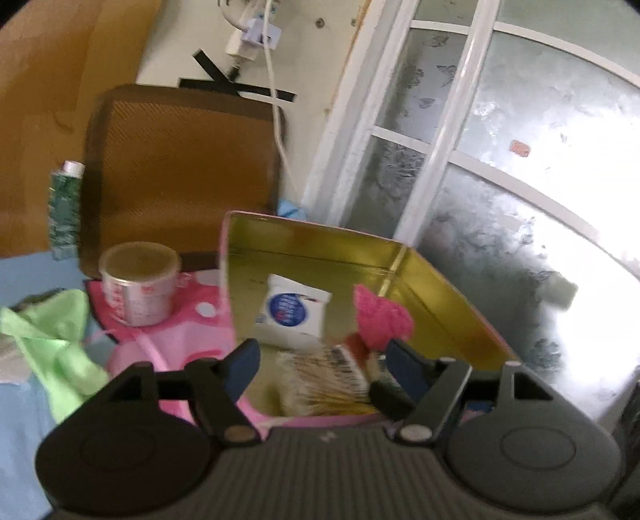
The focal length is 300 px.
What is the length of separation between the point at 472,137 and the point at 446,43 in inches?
8.37

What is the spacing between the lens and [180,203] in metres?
0.429

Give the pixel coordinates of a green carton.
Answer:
[64,210]

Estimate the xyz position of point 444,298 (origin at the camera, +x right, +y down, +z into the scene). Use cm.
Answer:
(16.7, 3.7, 40.0)

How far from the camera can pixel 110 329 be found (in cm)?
22.2

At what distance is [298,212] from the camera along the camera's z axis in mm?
620

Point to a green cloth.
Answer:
(52, 340)

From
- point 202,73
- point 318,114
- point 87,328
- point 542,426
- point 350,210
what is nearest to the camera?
point 542,426

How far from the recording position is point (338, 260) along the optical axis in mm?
464

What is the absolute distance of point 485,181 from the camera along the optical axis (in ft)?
1.277

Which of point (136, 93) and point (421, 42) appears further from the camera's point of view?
point (421, 42)

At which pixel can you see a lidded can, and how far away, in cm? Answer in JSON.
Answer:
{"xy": [138, 288], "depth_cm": 22.5}

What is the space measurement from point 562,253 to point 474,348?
0.620 ft

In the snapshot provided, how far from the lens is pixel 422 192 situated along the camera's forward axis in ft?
1.500

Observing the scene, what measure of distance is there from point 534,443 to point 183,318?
297 mm

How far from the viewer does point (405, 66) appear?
1.570 ft

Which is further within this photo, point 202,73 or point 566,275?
point 202,73

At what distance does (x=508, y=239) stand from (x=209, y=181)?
482mm

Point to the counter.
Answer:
(20,420)

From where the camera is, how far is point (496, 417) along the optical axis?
0.059 m

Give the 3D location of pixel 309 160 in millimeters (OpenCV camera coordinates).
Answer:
(-39, -243, 605)
